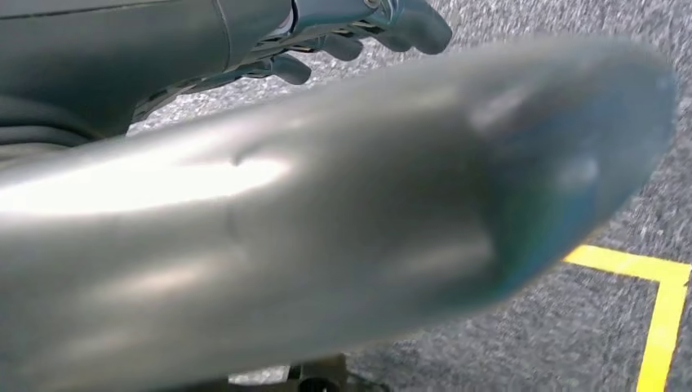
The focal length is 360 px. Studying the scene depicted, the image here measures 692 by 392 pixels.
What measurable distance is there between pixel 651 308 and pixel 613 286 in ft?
0.12

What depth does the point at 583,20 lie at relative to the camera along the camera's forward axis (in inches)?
15.22

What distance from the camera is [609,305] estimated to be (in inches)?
14.32

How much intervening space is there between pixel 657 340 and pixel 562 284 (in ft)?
0.31

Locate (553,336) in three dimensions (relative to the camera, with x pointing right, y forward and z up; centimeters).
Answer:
(22.5, 37.9, -14.9)

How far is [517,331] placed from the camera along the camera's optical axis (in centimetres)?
39.2

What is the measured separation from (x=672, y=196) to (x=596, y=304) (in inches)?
5.16

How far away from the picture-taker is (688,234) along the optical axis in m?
0.35

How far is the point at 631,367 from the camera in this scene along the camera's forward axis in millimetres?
355

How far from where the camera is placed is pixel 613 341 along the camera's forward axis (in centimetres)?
36.1

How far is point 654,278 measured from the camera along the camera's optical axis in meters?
0.35

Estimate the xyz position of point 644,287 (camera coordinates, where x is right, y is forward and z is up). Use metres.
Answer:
(0.303, 0.355, -0.091)

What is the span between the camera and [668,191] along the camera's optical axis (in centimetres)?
35.3

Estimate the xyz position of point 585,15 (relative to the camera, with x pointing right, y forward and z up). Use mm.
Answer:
(265, 386, 202)

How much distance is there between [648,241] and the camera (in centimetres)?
35.6
